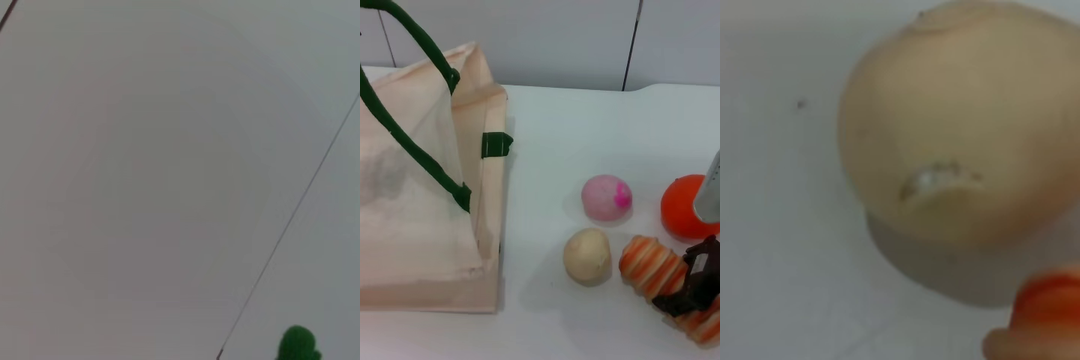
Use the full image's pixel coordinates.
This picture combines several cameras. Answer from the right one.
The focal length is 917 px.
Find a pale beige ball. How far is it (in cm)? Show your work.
Position in the image: (982, 123)
Endpoints: (927, 10), (1035, 228)
Apparent size = sqrt((1035 - 927)**2 + (228 - 10)**2) = 243 px
Real size ~ 5.1 cm
Distance from the camera = focal length * real size / apparent size = 917 * 5.1 / 243 = 19.2 cm
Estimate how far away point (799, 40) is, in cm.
23.9
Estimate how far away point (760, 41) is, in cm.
24.0
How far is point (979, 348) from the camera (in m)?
0.20
